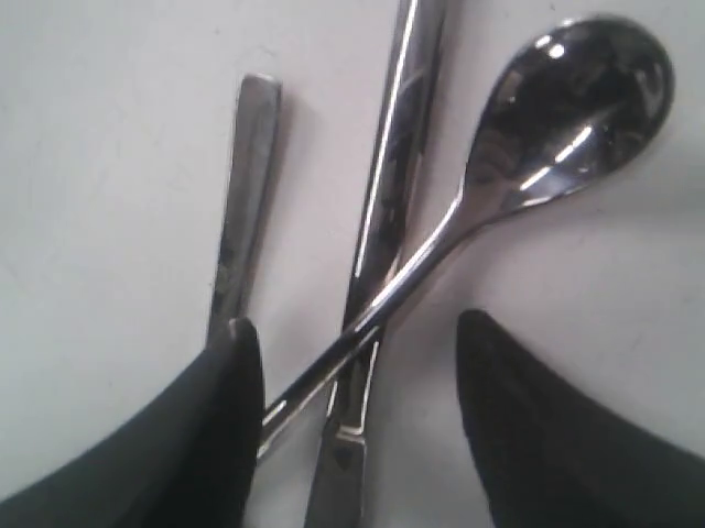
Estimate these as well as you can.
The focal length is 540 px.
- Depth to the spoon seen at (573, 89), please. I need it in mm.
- Depth: 111 mm.
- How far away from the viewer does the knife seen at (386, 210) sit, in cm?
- Looks like 12 cm.
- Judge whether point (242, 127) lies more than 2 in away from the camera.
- yes
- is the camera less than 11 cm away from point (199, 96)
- no
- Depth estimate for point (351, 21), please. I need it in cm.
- Looks like 13 cm.
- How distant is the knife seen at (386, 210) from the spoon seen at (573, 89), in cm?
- I'd say 5 cm.
